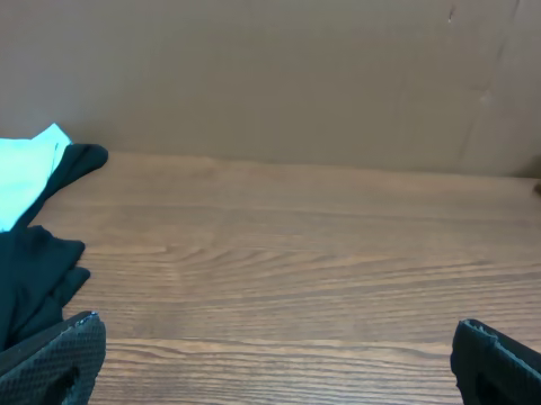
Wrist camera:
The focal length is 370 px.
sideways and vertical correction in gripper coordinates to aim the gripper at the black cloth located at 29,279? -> Left 0.208 meters / down 0.117 meters.
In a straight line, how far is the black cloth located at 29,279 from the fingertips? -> About 0.294 meters.
